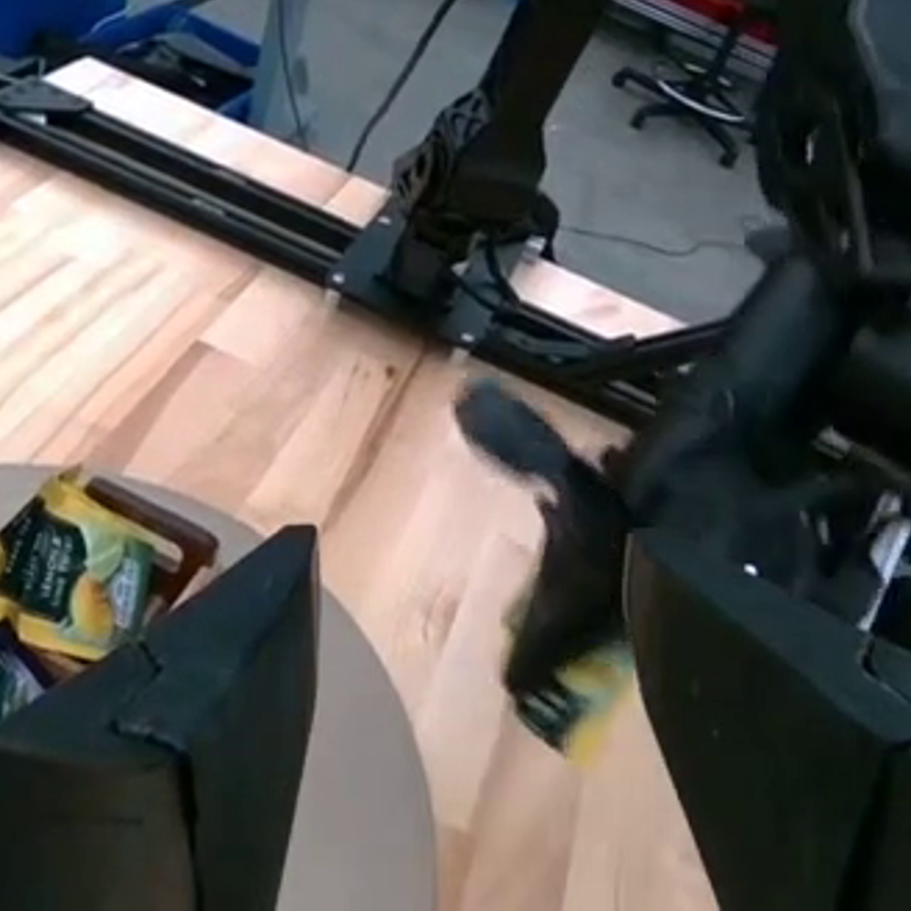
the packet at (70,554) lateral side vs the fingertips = left
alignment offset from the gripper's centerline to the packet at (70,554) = 6.0 in to the left and 5.2 in down
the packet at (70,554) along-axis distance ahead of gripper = 9.8 in
